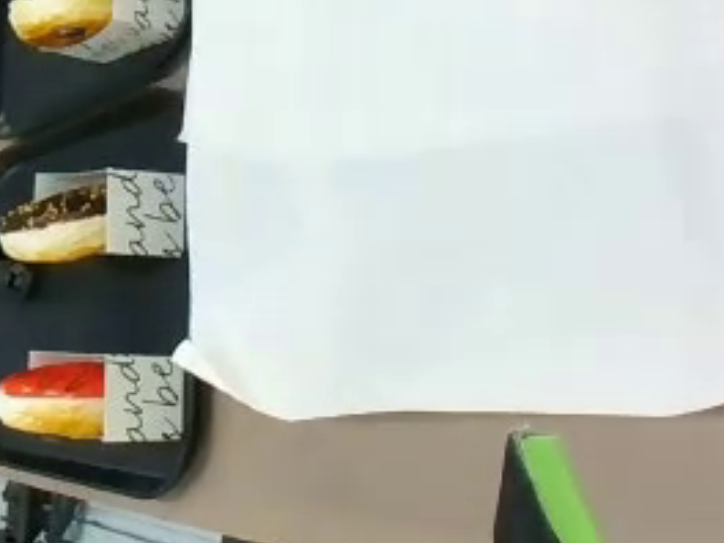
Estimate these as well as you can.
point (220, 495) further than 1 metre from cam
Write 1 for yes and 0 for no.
0
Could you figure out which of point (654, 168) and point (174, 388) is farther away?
Point (174, 388).
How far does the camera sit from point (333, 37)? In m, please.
Approx. 0.478 metres.
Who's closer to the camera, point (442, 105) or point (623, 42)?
Point (623, 42).
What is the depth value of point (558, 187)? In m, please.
Approx. 0.394 metres.
